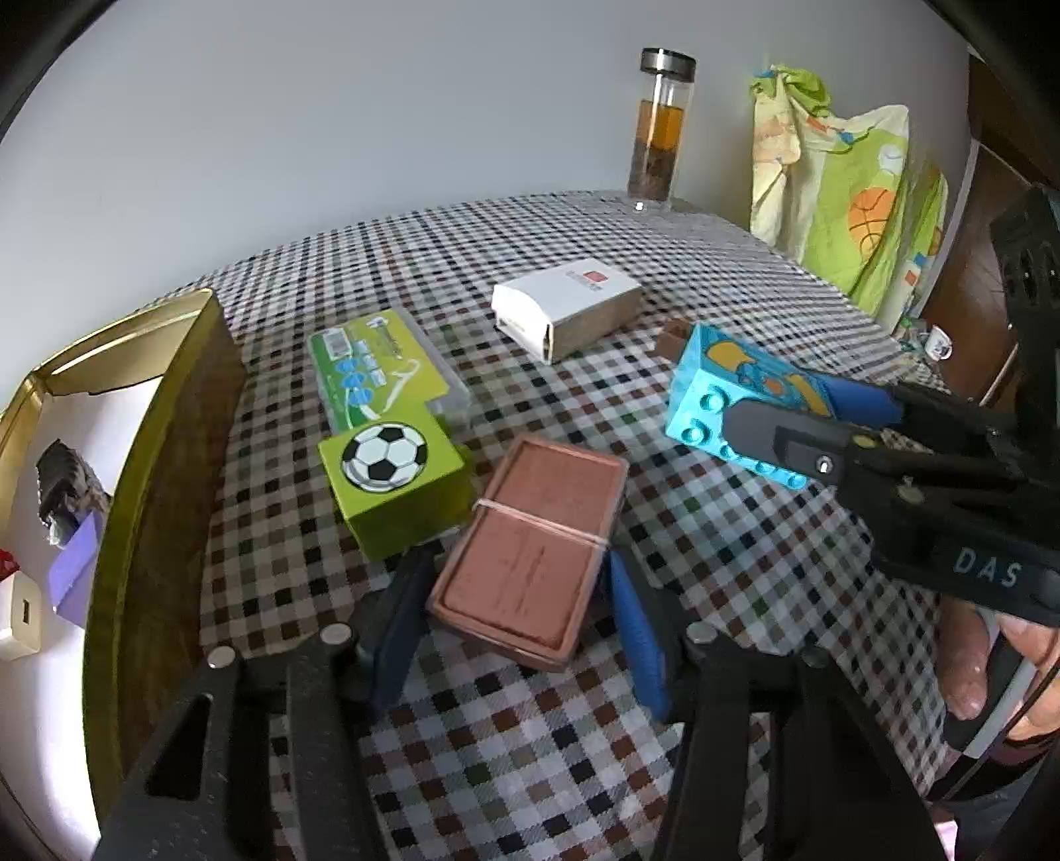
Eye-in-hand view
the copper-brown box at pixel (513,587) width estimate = 0.04 m
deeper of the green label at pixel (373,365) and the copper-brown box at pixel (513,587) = the green label
